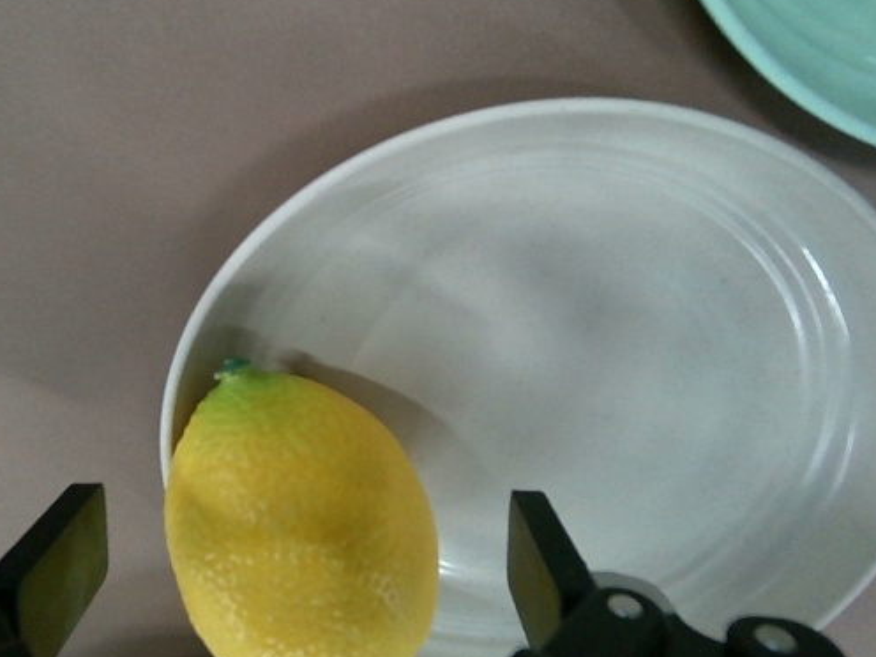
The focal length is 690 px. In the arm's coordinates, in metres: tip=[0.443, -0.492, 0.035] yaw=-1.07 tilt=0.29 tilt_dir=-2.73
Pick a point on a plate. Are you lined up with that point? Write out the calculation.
Plate: at (631, 362)
Spot straight below the gripper: (308, 522)
Offset right in the image ≈ 0.086 m
Offset up in the image ≈ 0.024 m
Image right, in the arm's axes = (cos(yaw), sin(yaw)) = (cos(-1.07), sin(-1.07)) = (0.480, -0.877)
Image up, in the arm's axes = (-sin(yaw), cos(yaw)) = (0.877, 0.480)
Move = offset right * image right + offset up * image up = 0.086 * (0.480, -0.877) + 0.024 * (0.877, 0.480) = (0.062, -0.064) m
Target = tip + move = (0.443, -0.492) + (0.062, -0.064) = (0.505, -0.556) m
Length of the move = sqrt(0.062^2 + (-0.064)^2) = 0.089 m
Lined up (within 0.02 m)? 0.089 >= 0.02, so no
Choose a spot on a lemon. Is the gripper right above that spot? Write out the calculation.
Lemon: at (301, 532)
Spot straight below the gripper: (308, 522)
Offset right in the image ≈ 0.001 m
Offset up in the image ≈ 0.012 m
Image right, in the arm's axes = (cos(yaw), sin(yaw)) = (cos(-1.07), sin(-1.07)) = (0.480, -0.877)
Image up, in the arm's axes = (-sin(yaw), cos(yaw)) = (0.877, 0.480)
Move = offset right * image right + offset up * image up = 0.001 * (0.480, -0.877) + 0.012 * (0.877, 0.480) = (0.011, 0.005) m
Target = tip + move = (0.443, -0.492) + (0.011, 0.005) = (0.454, -0.487) m
Length of the move = sqrt(0.011^2 + 0.005^2) = 0.012 m
Lined up (within 0.02 m)? 0.012 < 0.02, so yes
